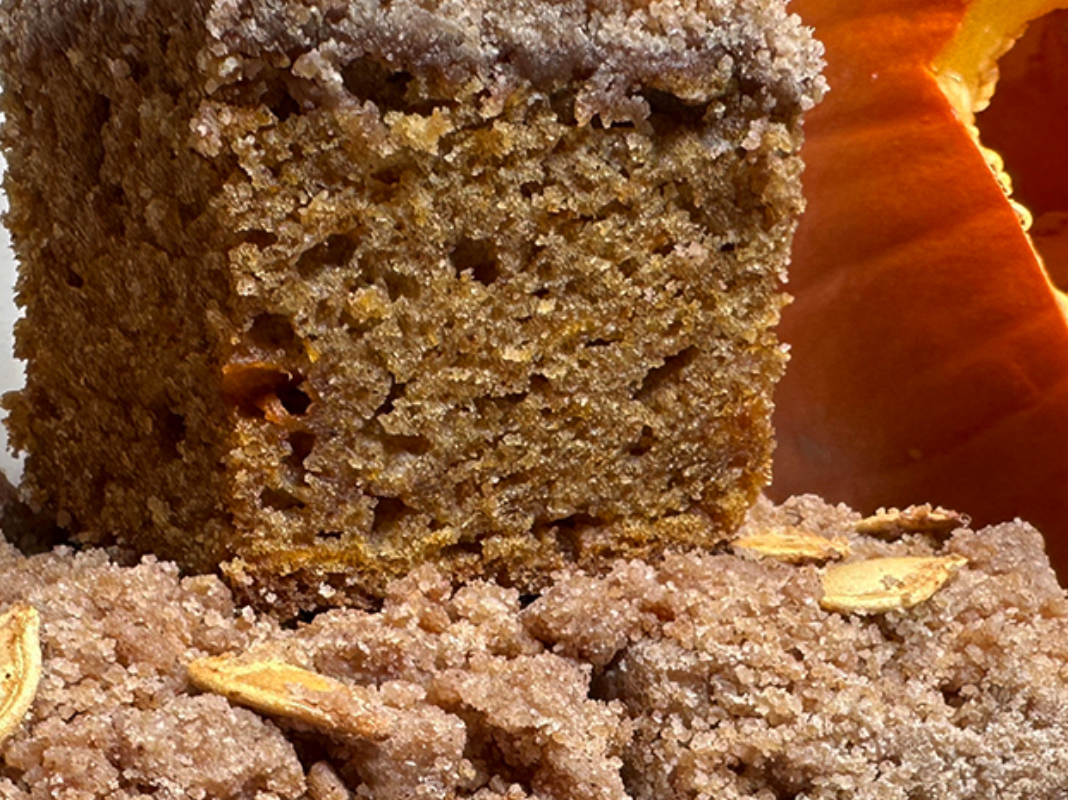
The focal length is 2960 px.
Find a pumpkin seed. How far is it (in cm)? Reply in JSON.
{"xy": [288, 694], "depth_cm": 24.0}
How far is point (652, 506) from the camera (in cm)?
28.0
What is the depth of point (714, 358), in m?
0.275
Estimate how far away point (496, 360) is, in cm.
26.4
